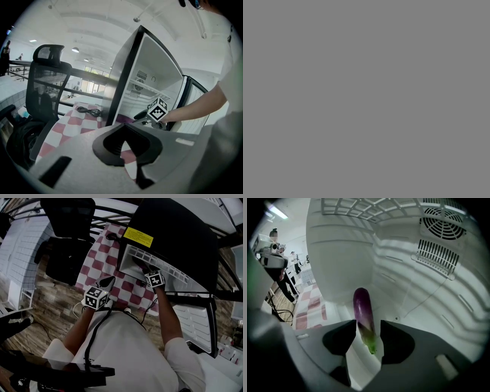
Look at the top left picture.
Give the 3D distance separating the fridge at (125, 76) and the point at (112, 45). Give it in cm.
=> 436.6 centimetres
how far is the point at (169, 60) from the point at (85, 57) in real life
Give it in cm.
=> 537.3 centimetres
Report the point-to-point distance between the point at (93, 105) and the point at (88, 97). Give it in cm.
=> 16.5 centimetres
